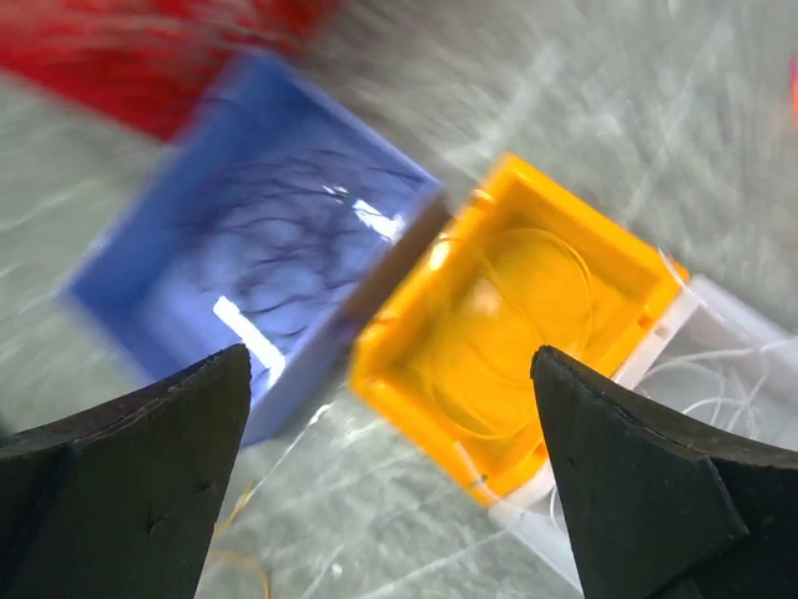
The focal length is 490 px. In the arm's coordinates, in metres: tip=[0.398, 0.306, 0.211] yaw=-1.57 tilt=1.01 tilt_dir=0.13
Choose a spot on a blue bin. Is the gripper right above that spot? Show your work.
Blue bin: at (272, 162)
Spot straight below the gripper: (464, 357)
Offset right in the picture ≈ -0.151 m
Offset up in the picture ≈ 0.154 m
Picture right, in the arm's axes = (cos(yaw), sin(yaw)) = (cos(-1.57), sin(-1.57)) = (0.001, -1.000)
Picture up, in the arm's axes = (-sin(yaw), cos(yaw)) = (1.000, 0.001)
Move = offset right × picture right + offset up × picture up = -0.151 × (0.001, -1.000) + 0.154 × (1.000, 0.001) = (0.154, 0.151) m
Target = tip + move = (0.398, 0.306) + (0.154, 0.151) = (0.552, 0.457) m
Distance to move = √(0.154² + 0.151²) = 0.216 m
Lined up (within 0.02 m)? 0.216 ≥ 0.02, so no
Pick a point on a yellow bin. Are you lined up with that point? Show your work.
Yellow bin: at (530, 268)
Spot straight below the gripper: (464, 357)
Offset right in the picture ≈ 0.047 m
Offset up in the picture ≈ 0.062 m
Picture right, in the arm's axes = (cos(yaw), sin(yaw)) = (cos(-1.57), sin(-1.57)) = (0.001, -1.000)
Picture up, in the arm's axes = (-sin(yaw), cos(yaw)) = (1.000, 0.001)
Move = offset right × picture right + offset up × picture up = 0.047 × (0.001, -1.000) + 0.062 × (1.000, 0.001) = (0.062, -0.047) m
Target = tip + move = (0.398, 0.306) + (0.062, -0.047) = (0.460, 0.259) m
Distance to move = √(0.062² + (-0.047)²) = 0.078 m
Lined up (within 0.02 m)? 0.078 ≥ 0.02, so no
